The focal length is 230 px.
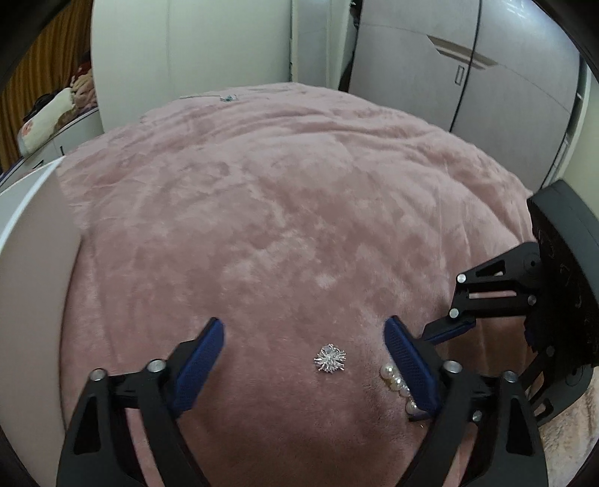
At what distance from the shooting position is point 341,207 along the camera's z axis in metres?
0.23

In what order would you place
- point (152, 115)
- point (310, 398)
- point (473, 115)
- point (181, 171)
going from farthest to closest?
point (473, 115) > point (152, 115) > point (181, 171) > point (310, 398)

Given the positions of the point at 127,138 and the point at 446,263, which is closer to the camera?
the point at 446,263

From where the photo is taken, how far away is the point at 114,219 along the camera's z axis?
0.19m

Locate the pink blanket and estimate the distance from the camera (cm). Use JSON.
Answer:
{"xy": [281, 205], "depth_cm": 22.5}

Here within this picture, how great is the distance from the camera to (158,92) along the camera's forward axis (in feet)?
2.44

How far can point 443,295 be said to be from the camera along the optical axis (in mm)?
178

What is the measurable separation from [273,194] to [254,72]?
53.98 inches

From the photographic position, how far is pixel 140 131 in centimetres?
34.6

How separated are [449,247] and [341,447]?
212mm

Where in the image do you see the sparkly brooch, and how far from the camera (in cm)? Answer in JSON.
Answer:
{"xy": [330, 358], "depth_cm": 13.9}

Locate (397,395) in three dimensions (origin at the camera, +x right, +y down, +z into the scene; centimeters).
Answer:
(6.5, 9.4, 12.8)

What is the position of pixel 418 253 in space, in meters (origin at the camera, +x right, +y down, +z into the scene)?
(0.112, -0.005, 0.202)

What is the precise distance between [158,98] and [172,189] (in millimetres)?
1058

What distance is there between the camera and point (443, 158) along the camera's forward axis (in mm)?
319

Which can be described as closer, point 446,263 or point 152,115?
point 446,263

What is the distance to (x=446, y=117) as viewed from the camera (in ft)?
3.60

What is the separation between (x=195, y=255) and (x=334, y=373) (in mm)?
138

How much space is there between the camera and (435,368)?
0.230 feet
